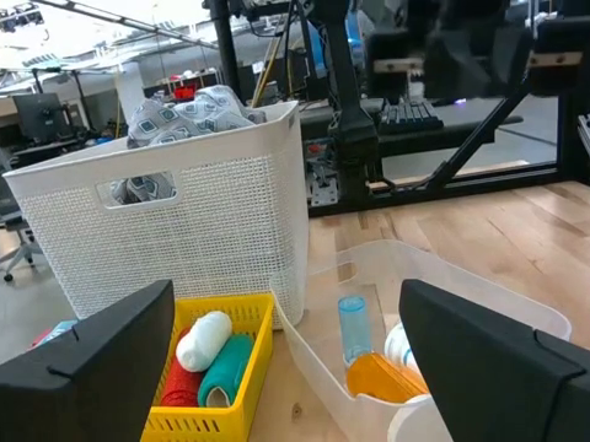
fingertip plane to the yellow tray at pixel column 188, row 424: 116 mm
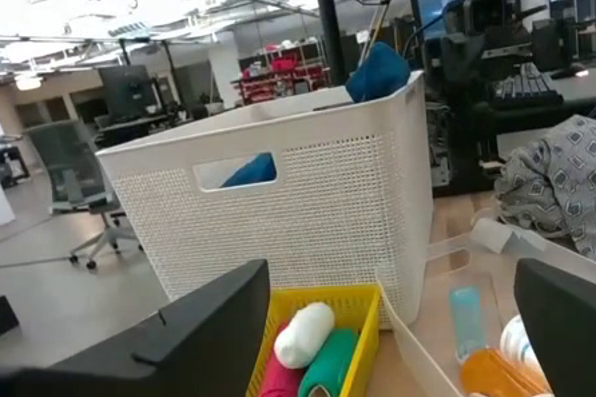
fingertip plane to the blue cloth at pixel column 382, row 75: 345 mm
